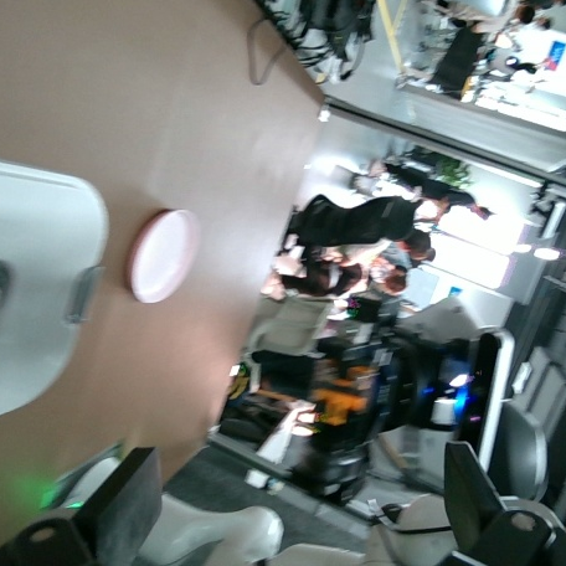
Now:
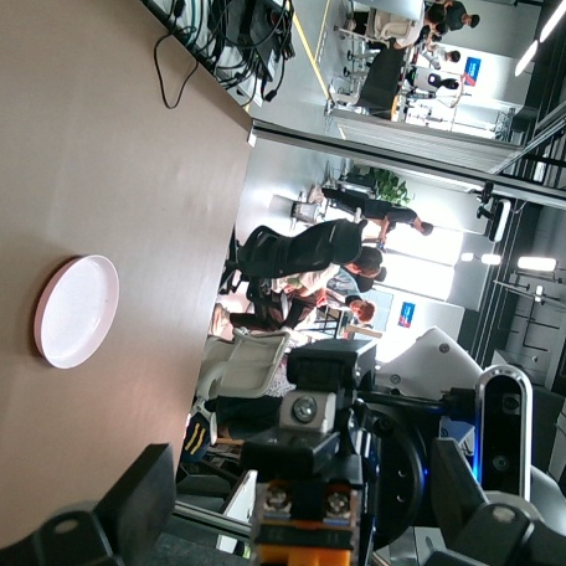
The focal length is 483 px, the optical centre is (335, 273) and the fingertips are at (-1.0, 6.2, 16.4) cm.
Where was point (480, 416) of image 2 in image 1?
[472, 360]
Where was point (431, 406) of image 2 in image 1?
[436, 347]
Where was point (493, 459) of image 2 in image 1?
[475, 389]
